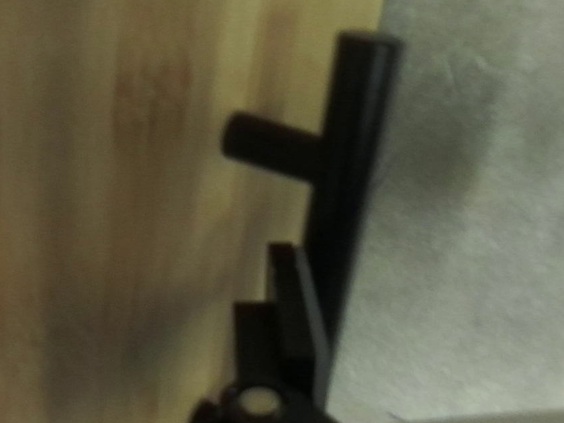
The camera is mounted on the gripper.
> I'd like the distance from the camera to the spot at (371, 415).
Approximately 10in
> The black bar handle at (356, 119) is less than 2in from camera, true?
Nope
> Please tell me the depth of the spot at (88, 17) as seen from the camera.
Approximately 4in
> What is the depth value of the spot at (546, 303)?
Approximately 9in
